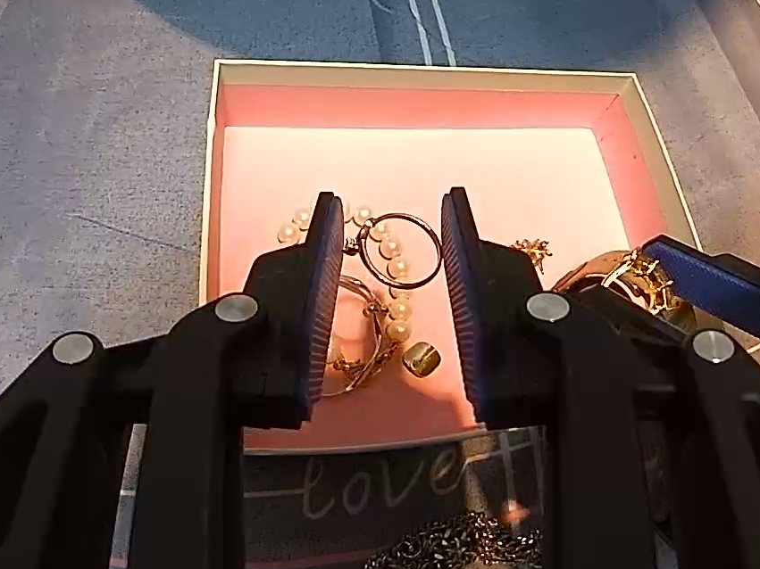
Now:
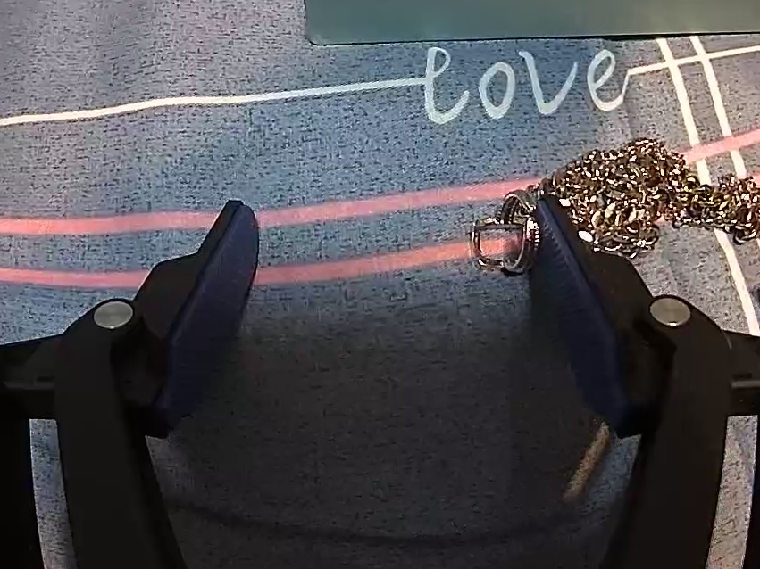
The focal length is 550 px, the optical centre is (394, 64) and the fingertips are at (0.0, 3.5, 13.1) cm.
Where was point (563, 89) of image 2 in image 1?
[408, 485]
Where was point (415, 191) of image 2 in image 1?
[295, 560]
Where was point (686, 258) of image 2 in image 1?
out of view
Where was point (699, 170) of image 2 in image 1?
[513, 528]
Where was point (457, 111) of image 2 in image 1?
[326, 510]
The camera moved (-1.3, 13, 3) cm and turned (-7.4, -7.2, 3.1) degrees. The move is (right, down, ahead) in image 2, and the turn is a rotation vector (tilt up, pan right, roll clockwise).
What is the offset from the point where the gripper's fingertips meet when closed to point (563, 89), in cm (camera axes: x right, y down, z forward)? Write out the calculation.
Same point in image 1: (408, 485)
Lens distortion: too large to triangulate
Depth ≈ 15.1 cm
Right of the camera ≈ 4.8 cm
Down from the camera ≈ 0.7 cm
Offset = (right, down, depth) - fingertips = (4.8, 0.7, 15.1) - (0.0, 3.5, 13.1) = (4.8, -2.8, 2.0) cm
Is that point where the fingertips would close? no
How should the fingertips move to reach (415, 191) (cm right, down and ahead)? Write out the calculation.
Same point in image 1: (295, 560)
Lens distortion: too large to triangulate
Depth ≈ 13.0 cm
Right of the camera = (x - centre x) * depth / focal length = (415 - 394) * 13.0 / 550 = 0.5 cm
Down from the camera = (y - centre y) * depth / focal length = (191 - 64) * 13.0 / 550 = 3.0 cm
Offset = (right, down, depth) - fingertips = (0.5, 3.0, 13.0) - (0.0, 3.5, 13.1) = (0.5, -0.5, -0.1) cm
Is that point where the fingertips would close? yes
